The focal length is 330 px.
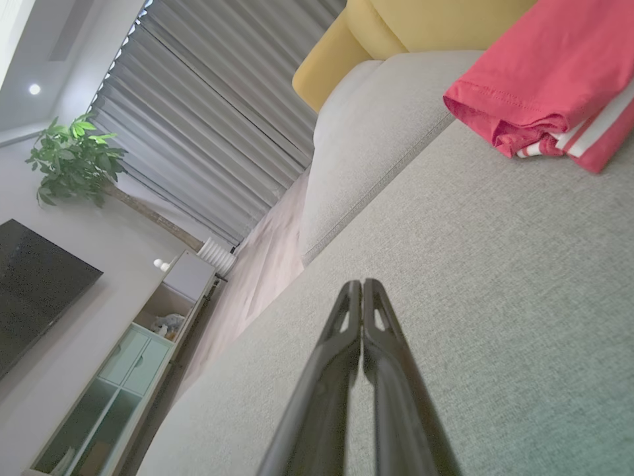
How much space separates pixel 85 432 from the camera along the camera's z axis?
6.159 feet

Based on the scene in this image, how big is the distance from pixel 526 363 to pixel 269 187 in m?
3.92

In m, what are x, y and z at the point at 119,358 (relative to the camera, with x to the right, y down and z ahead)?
(-1.219, 0.752, 2.106)

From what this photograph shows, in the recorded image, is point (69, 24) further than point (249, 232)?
No

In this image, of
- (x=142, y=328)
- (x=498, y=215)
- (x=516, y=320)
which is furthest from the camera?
(x=142, y=328)

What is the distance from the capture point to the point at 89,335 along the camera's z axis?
242.0 cm

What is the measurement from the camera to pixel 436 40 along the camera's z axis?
89.8 centimetres

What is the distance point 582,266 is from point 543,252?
2.2cm

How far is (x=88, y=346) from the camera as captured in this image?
236.3 cm

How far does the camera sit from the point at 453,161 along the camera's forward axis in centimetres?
29.9

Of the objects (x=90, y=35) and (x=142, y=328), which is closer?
(x=142, y=328)

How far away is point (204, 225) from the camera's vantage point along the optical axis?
4219 millimetres

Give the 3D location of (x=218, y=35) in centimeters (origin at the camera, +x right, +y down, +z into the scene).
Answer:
(-90.6, -189.6, 329.9)

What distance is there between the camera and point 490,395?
0.14m

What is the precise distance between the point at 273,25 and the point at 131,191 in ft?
7.45

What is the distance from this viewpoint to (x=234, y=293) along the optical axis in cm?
268.4

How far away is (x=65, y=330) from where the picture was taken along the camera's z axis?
2.34 meters

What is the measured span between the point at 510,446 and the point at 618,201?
12.9 cm

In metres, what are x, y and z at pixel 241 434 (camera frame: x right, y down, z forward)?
(-0.071, 0.183, 0.298)

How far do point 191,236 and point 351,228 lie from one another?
11.211ft

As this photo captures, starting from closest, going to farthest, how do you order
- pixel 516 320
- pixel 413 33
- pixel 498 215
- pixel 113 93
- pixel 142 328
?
pixel 516 320
pixel 498 215
pixel 413 33
pixel 142 328
pixel 113 93

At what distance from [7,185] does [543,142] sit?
3.74m

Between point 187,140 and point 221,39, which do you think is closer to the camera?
point 221,39
